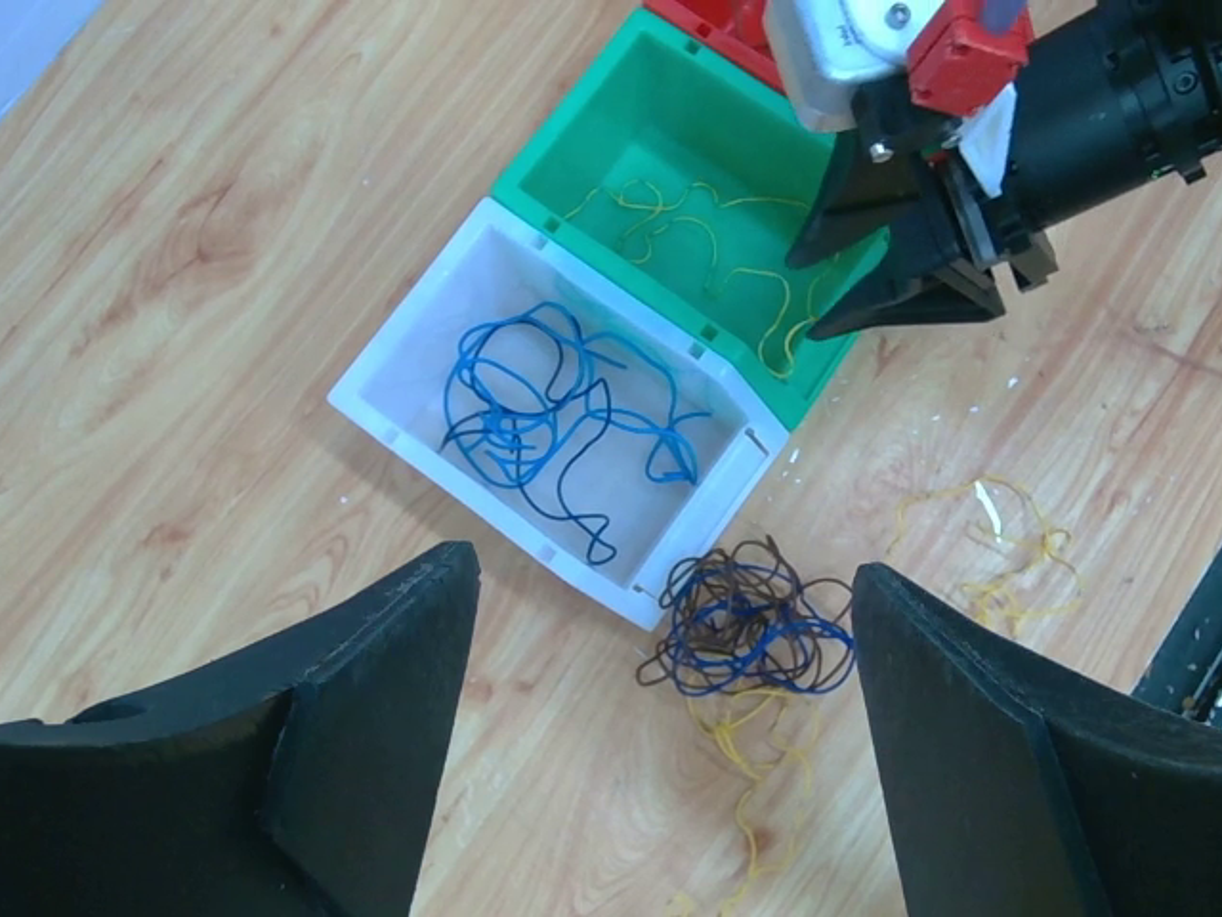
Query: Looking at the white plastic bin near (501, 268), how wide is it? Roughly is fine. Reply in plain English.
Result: Probably around 12 centimeters.
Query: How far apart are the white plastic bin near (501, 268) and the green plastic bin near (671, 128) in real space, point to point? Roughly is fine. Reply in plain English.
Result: They're about 13 centimeters apart.
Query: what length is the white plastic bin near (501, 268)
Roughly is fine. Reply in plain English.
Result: Best guess, 19 centimeters.
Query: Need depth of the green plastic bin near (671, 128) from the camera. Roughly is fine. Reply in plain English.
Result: 46 centimeters or so.
